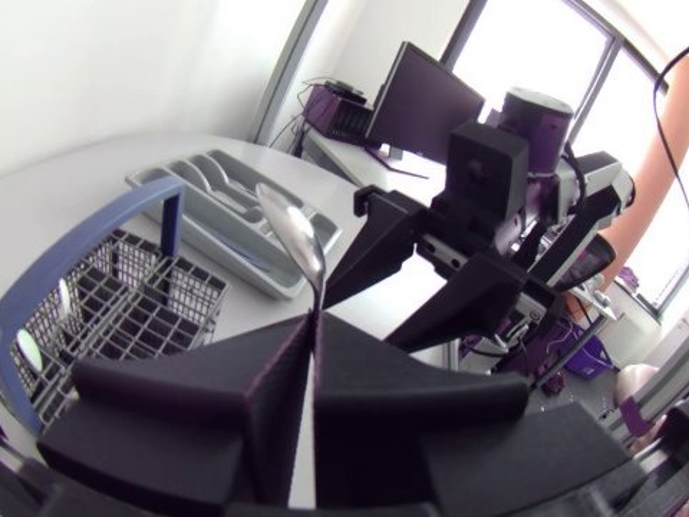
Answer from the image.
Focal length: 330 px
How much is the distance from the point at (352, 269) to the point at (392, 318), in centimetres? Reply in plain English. The direct distance between the point at (352, 269) and the point at (392, 318) works out to 42.2 cm.
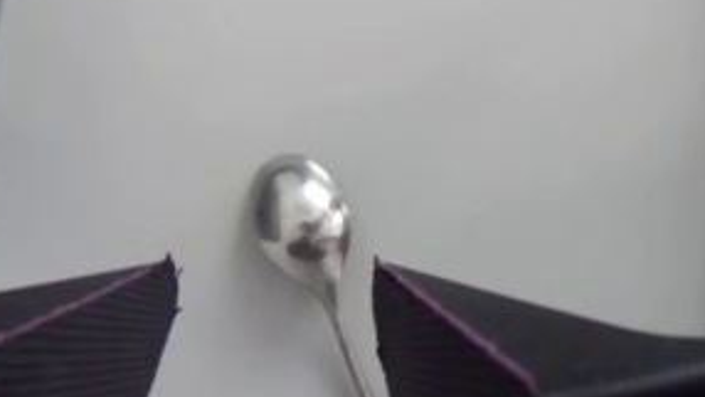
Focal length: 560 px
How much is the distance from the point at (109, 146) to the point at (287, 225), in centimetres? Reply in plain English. The direct distance between the point at (109, 146) and the point at (287, 225) works out to 6.5 cm.
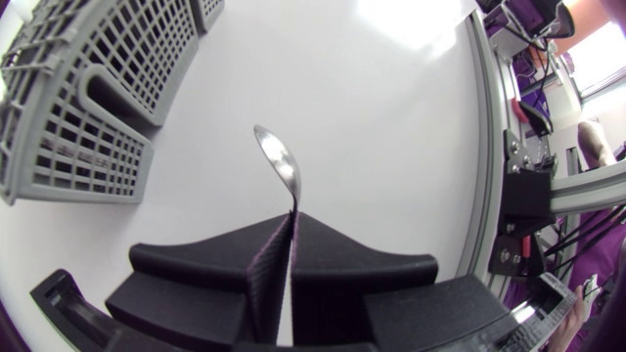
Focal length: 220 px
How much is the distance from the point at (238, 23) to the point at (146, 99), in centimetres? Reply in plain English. The direct distance between the point at (238, 23) and the point at (146, 99) works out to 12.0 cm.
